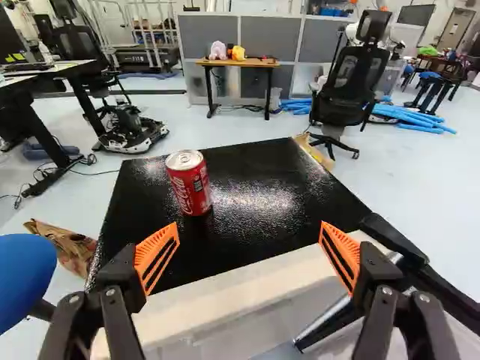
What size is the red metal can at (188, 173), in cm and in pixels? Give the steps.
Physical span: about 11.4 cm
Edges: (182, 150), (200, 215)
Apparent span = sqrt((200 - 182)^2 + (215 - 150)^2) = 67 px
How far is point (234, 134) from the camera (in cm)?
230.7
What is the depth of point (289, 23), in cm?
232.9
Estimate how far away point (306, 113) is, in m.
2.861
